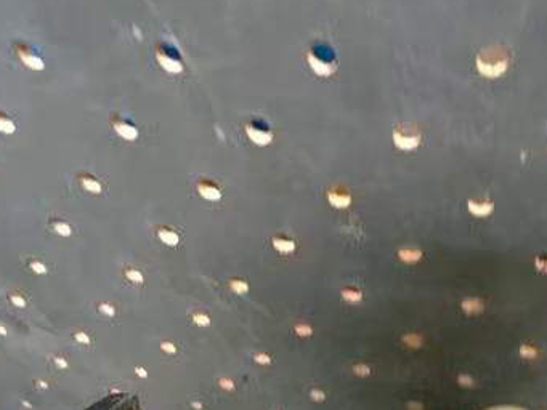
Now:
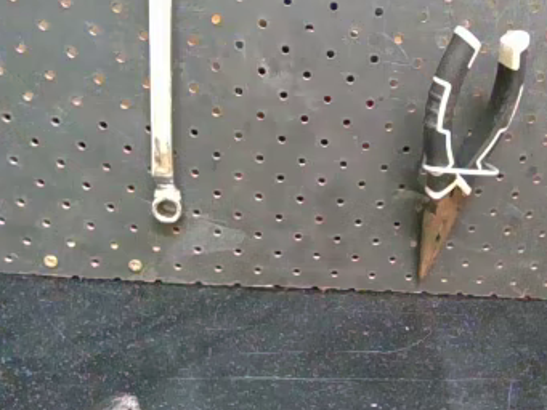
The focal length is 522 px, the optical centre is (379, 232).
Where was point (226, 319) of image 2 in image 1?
out of view
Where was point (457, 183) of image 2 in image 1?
out of view
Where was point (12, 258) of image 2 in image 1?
out of view
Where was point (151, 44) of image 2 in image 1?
out of view
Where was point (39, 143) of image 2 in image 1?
out of view
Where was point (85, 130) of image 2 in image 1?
out of view
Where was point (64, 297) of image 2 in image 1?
out of view
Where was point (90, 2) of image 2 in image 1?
out of view
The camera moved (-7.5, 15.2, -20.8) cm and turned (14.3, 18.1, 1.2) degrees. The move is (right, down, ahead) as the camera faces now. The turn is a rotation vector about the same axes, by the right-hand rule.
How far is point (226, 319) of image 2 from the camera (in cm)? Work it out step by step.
Match in image 1: out of view, so can't triangulate
Depth by eye ≈ 33.1 cm
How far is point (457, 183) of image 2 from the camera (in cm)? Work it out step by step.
Match in image 1: out of view, so can't triangulate
Depth by eye ≈ 31.4 cm
